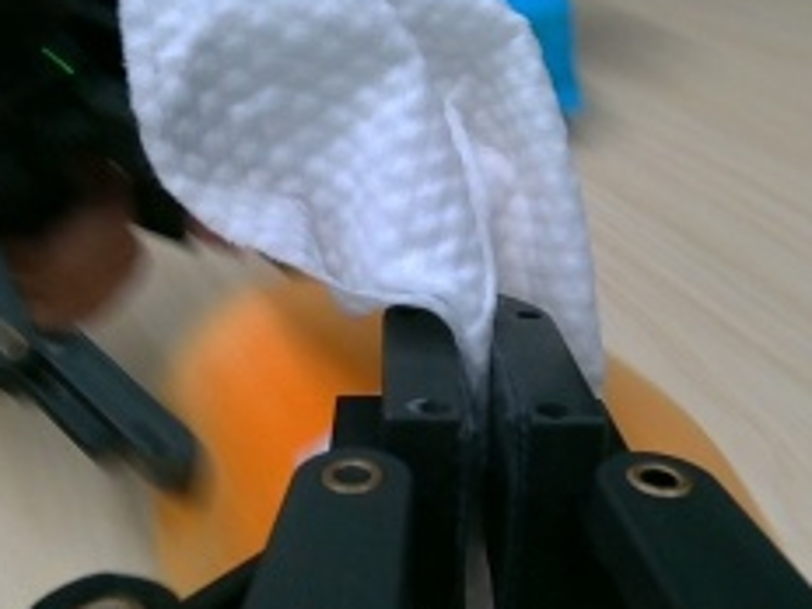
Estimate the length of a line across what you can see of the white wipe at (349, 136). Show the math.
True size ≈ 5.8 cm
Opposite edges: (150, 161), (557, 112)
Size in pixels = sqrt((557 - 150)^2 + (161 - 112)^2) = 410 px
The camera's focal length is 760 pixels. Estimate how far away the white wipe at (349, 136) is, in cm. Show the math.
Depth = focal length * true size / size in pixels = 760 * 5.8 / 410 = 10.8 cm
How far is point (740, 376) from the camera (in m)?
0.265
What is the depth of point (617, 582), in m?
0.062
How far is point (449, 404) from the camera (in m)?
0.076
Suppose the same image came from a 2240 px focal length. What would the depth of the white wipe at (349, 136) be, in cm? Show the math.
Depth = focal length * true size / size in pixels = 2240 * 5.8 / 410 = 31.7 cm
